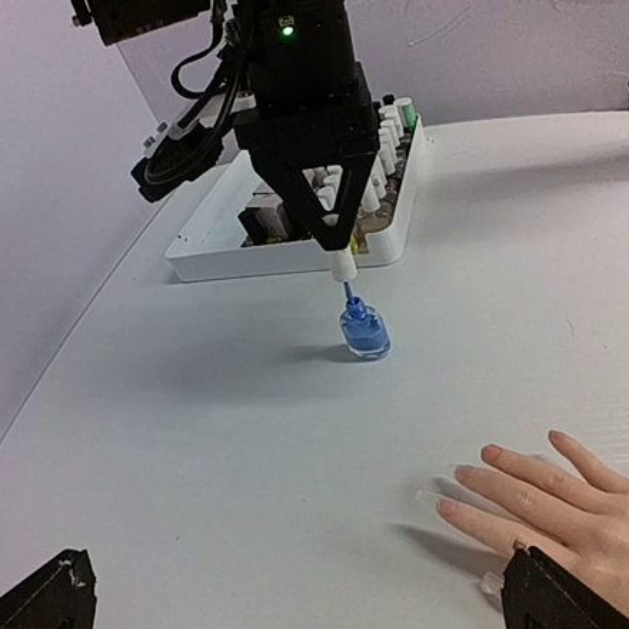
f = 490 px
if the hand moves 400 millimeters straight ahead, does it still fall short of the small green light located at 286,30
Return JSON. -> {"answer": false}
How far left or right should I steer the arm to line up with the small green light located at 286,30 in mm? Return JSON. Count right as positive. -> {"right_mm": -7}
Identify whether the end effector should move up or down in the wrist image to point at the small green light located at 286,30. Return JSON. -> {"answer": "up"}
